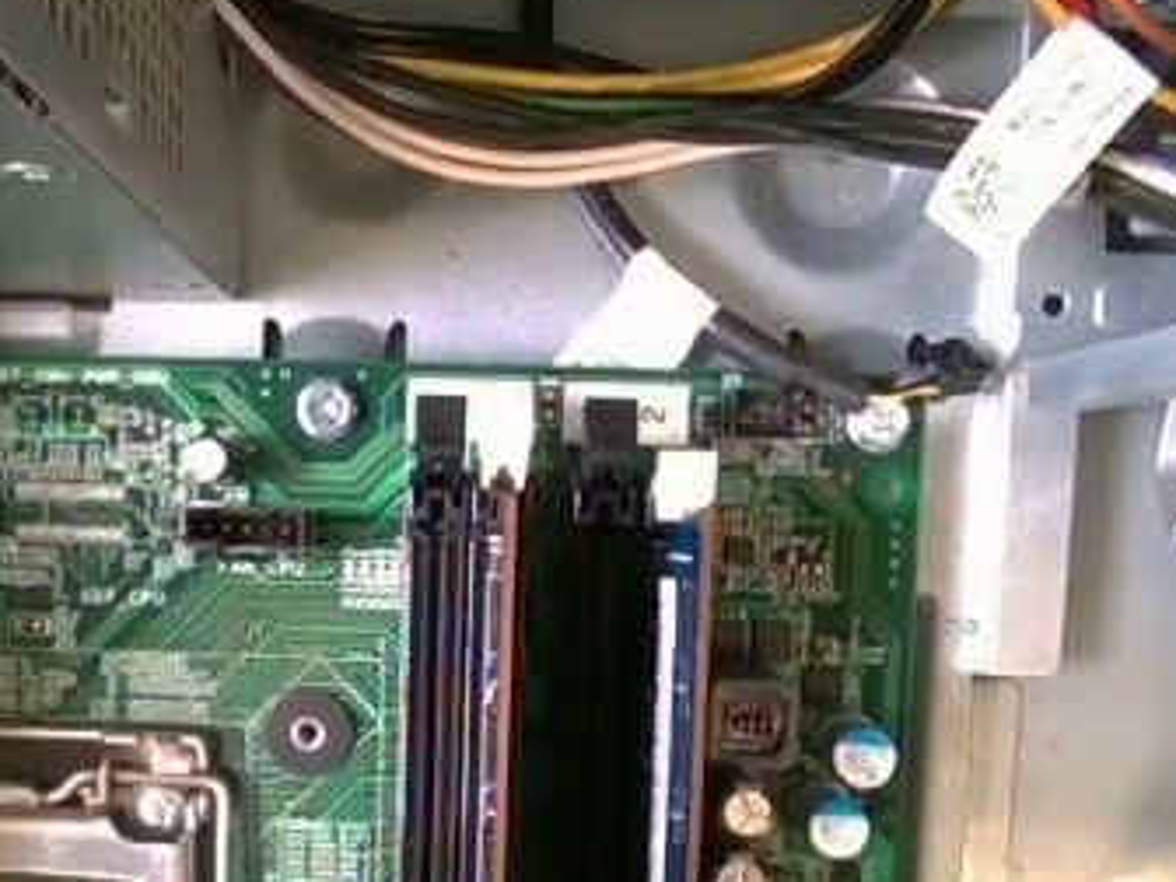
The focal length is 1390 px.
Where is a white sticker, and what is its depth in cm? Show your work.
Pixel: (1079, 85)
Edge pixels: (995, 106), (1077, 177)
Apparent span = sqrt((1077 - 995)^2 + (177 - 106)^2) = 108 px
Physical span ≈ 1.2 cm
Depth = focal length * physical span / apparent span = 1390 * 1.2 / 108 = 15.4 cm
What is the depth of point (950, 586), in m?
0.19
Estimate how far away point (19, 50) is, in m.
0.09
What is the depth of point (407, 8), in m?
0.19
